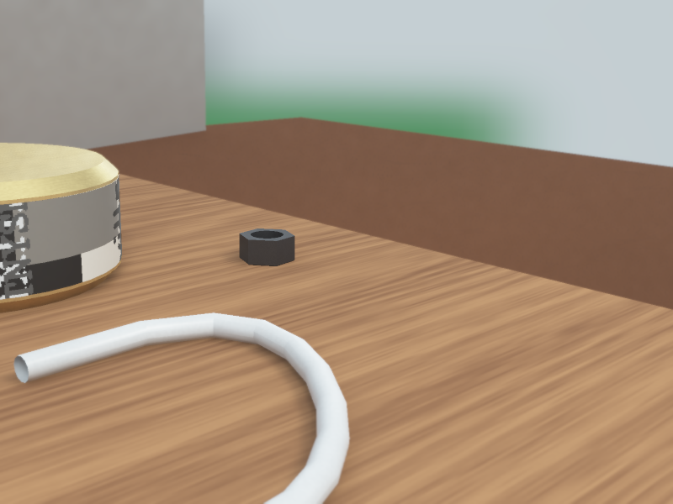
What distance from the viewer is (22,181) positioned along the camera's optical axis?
23.3cm

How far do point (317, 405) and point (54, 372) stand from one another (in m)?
0.062

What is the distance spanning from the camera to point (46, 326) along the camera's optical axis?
0.228 metres

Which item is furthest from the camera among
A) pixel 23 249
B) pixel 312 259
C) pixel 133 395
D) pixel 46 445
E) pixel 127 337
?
pixel 312 259

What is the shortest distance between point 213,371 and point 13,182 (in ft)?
0.254

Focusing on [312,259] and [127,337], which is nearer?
[127,337]

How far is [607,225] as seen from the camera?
126.57 inches

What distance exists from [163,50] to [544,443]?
521.9 cm

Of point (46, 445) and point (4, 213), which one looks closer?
point (46, 445)

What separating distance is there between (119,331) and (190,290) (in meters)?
0.053

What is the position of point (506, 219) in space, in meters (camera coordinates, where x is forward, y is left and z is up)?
(3.273, -0.619, 0.118)

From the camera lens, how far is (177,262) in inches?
11.40

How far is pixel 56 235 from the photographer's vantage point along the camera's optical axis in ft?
0.784

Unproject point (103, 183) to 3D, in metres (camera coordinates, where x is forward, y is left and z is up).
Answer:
(0.254, 0.066, 0.019)

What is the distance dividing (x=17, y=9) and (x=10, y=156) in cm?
432.1

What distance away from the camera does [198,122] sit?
5526 mm

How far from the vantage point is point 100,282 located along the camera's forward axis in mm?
264

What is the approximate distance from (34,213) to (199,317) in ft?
0.175

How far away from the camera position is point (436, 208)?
3.434 metres

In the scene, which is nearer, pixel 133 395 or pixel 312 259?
pixel 133 395

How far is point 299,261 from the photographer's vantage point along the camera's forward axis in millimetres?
294

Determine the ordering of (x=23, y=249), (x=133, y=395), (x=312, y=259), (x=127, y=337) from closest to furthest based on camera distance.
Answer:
(x=133, y=395) → (x=127, y=337) → (x=23, y=249) → (x=312, y=259)

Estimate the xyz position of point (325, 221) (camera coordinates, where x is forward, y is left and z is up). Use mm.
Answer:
(3180, 40, 109)
